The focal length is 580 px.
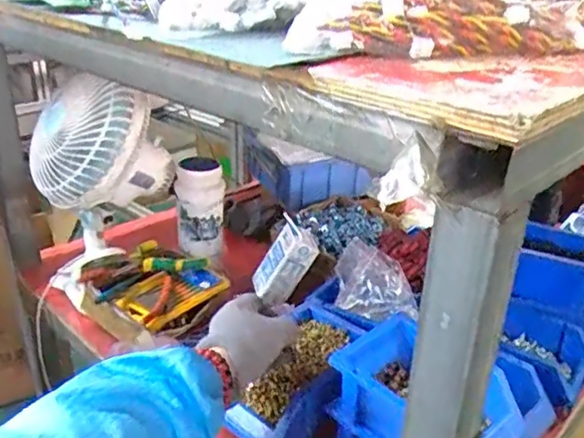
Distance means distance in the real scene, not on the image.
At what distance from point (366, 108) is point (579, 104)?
0.117 meters

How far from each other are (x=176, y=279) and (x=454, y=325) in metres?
0.555

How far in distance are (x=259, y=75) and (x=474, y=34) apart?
0.508 feet

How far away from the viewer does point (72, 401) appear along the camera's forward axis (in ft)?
1.208

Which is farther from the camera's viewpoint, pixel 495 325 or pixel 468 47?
pixel 468 47

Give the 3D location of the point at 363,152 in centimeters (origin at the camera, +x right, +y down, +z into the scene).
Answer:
(4.2, -3.9, 34.2)

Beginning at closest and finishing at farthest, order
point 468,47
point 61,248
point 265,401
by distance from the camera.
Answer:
1. point 468,47
2. point 265,401
3. point 61,248

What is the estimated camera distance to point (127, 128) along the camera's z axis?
0.736m

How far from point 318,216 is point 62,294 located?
1.382 ft

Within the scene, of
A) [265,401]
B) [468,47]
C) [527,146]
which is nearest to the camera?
[527,146]

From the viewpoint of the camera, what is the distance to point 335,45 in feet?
1.305

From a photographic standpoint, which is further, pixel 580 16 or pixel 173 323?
pixel 173 323

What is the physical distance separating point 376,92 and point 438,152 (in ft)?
0.173

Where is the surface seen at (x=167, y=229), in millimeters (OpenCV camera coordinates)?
(-237, 21, 1109)

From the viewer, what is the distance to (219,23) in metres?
0.441

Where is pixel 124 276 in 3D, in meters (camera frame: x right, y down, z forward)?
(-0.233, 0.080, 0.808)

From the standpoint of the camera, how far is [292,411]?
0.573 m

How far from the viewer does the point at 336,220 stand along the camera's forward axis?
3.120 ft

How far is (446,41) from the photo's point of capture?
0.400 metres

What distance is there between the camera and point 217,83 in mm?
430

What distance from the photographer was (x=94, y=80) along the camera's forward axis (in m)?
0.713

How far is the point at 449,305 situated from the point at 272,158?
2.155ft

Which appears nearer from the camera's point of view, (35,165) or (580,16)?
(580,16)
